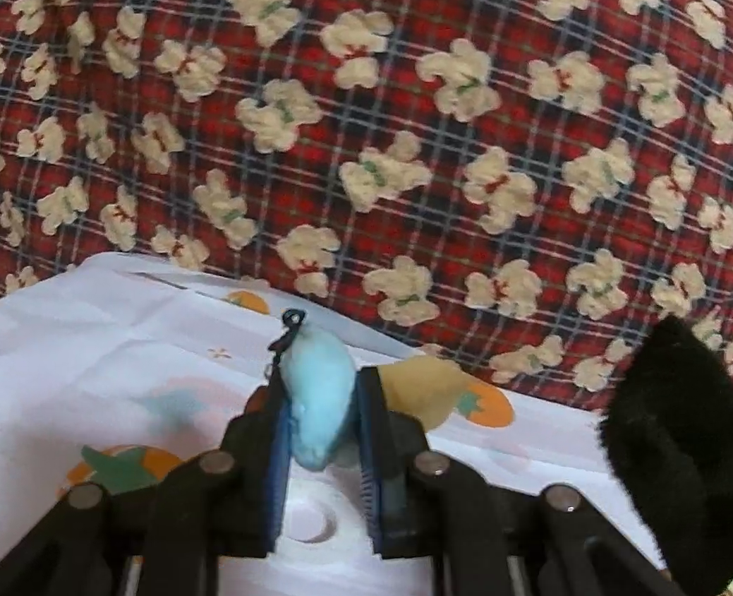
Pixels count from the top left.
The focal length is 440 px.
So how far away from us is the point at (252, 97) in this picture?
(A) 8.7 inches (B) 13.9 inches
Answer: B
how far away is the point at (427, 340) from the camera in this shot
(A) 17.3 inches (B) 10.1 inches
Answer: A
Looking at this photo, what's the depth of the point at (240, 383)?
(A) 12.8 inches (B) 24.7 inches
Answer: A
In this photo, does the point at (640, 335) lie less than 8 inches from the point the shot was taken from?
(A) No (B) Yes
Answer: A
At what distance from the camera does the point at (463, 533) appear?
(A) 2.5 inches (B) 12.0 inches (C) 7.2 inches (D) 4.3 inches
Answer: A
